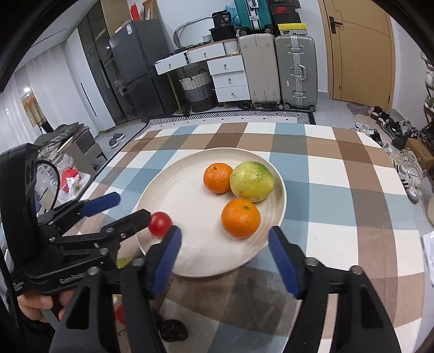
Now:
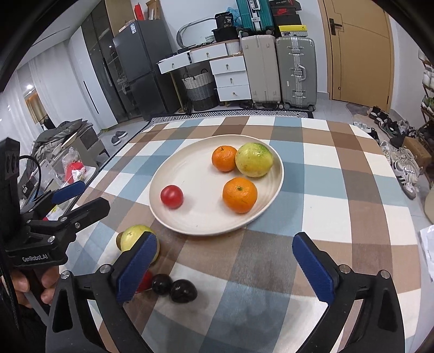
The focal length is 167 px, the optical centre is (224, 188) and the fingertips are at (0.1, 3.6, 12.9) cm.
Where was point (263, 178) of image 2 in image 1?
[262, 203]
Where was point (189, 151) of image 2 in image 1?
[180, 167]
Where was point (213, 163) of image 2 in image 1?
[205, 184]
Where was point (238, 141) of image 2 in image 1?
[233, 156]
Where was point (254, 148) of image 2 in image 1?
[251, 170]
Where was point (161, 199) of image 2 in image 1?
[148, 228]
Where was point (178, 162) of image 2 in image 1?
[168, 180]
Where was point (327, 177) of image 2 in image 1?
[334, 199]
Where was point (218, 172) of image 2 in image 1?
[211, 193]
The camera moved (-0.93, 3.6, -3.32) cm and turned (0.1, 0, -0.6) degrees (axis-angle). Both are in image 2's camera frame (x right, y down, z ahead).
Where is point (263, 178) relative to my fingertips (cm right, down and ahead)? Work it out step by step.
Same point in image 1: (262, 203)
Lens distortion: small
With the camera's turn undone = (262, 203) rotated by (-0.1, 0, 0.6) degrees = (262, 204)
Disparity in y = 204 − 178 = 26 px
Pixels from centre = 204 − 188 = 16 px
Depth = (focal length × move down − pixels from centre × move ahead) / disparity = (167 × 3.6 − 16 × (-3.32)) / 26 = (601.2 − (-53.12)) / 26 = 654.32 / 26 = 25.2 cm
Right of the camera = (x − centre x) × depth / focal length = (263 − 224) × 25.2 / 167 = 5.9 cm
Down from the camera = (y − centre y) × depth / focal length = (178 − 188) × 25.2 / 167 = -1.5 cm
Offset = (right, down, depth) − fingertips = (5.9, -1.5, 25.2) − (0.1, 3.6, 12.9) = (5.8, -5.1, 12.3) cm
Between the fingers? no
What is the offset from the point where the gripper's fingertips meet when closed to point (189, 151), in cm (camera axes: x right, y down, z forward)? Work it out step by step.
Same point in image 1: (180, 167)
Lens distortion: small
With the camera's turn undone = (180, 167) rotated by (-0.1, 0, 0.6) degrees = (180, 167)
Disparity in y = 167 − 151 = 16 px
Pixels from centre = 167 − 188 = -21 px
Depth = (focal length × move down − pixels from centre × move ahead) / disparity = (167 × 3.6 − (-21) × (-3.32)) / 16 = (601.2 − 69.72) / 16 = 531.48 / 16 = 33.2 cm
Right of the camera ≈ -7.3 cm
Down from the camera ≈ -7.5 cm
Offset = (right, down, depth) − fingertips = (-7.3, -7.5, 33.2) − (0.1, 3.6, 12.9) = (-7.4, -11.1, 20.3) cm
Between the fingers? no
